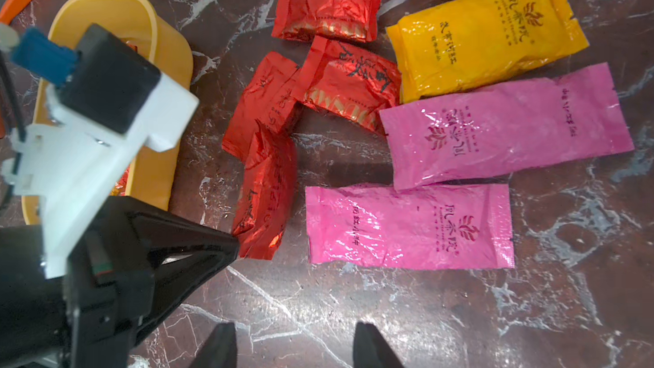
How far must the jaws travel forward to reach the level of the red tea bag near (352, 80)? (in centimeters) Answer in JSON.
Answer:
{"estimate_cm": 17.7}
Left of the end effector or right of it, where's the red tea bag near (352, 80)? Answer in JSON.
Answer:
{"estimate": "right"}
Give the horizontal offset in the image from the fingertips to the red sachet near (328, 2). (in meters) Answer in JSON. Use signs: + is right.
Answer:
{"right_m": 0.026}
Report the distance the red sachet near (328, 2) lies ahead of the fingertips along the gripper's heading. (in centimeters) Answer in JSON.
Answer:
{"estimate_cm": 20.7}
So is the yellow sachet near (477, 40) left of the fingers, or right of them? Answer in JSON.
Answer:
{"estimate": "right"}
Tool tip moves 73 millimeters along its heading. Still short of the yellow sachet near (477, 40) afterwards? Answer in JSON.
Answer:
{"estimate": true}
